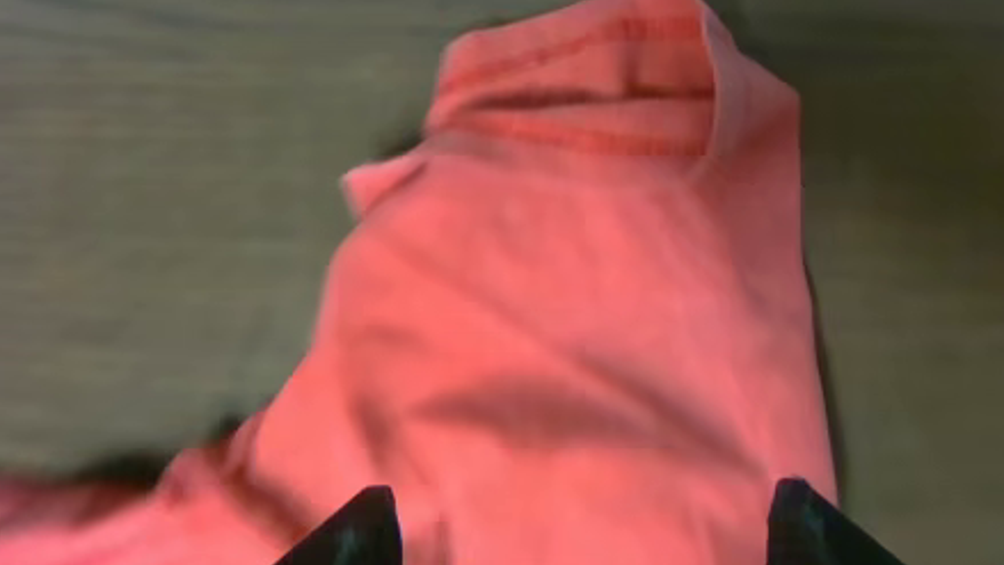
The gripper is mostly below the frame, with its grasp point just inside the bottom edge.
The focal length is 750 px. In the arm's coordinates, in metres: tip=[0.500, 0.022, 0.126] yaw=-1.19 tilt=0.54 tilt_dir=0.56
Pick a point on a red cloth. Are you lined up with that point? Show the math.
Red cloth: pixel (556, 376)
Going straight down, the gripper lands at: (627, 431)
Offset right in the picture ≈ -0.021 m
Offset up in the picture ≈ 0.017 m
Picture right, in the arm's axes = (cos(yaw), sin(yaw)) = (cos(-1.19), sin(-1.19)) = (0.372, -0.928)
Picture up, in the arm's axes = (-sin(yaw), cos(yaw)) = (0.928, 0.372)
Move = offset right × picture right + offset up × picture up = -0.021 × (0.372, -0.928) + 0.017 × (0.928, 0.372) = (0.008, 0.026) m
Target = tip + move = (0.500, 0.022) + (0.008, 0.026) = (0.508, 0.048) m
Length of the move = √(0.008² + 0.026²) = 0.027 m
Lined up (within 0.02 m)? 0.027 ≥ 0.02, so no
